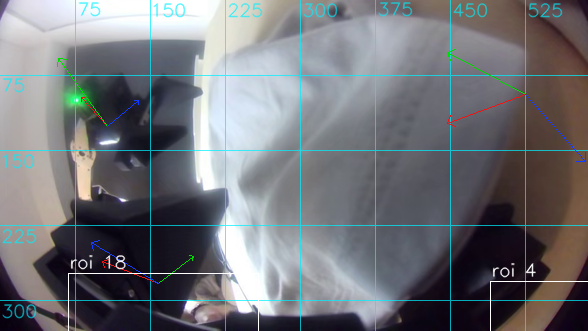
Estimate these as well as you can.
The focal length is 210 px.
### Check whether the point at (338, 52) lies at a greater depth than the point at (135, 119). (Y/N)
N

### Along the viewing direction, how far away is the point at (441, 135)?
2.6 inches

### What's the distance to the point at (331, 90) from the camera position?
4.2 inches

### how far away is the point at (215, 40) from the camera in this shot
16.8 inches

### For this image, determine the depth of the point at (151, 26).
39.5 inches

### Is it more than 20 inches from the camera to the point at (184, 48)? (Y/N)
Y

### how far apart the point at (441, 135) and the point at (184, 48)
72.7 inches

